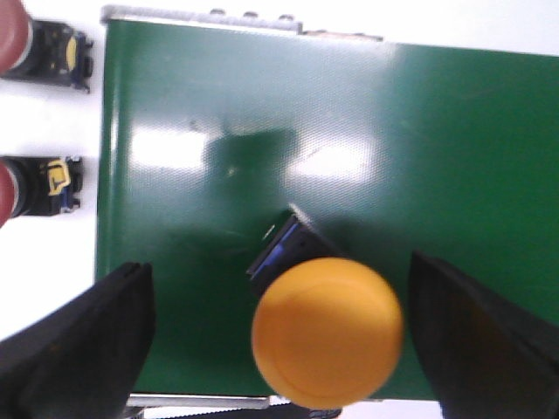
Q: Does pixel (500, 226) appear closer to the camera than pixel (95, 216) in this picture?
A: Yes.
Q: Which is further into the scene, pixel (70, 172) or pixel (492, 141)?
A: Pixel (70, 172).
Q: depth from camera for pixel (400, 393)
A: 7.3 inches.
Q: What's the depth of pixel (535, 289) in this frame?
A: 7.3 inches.
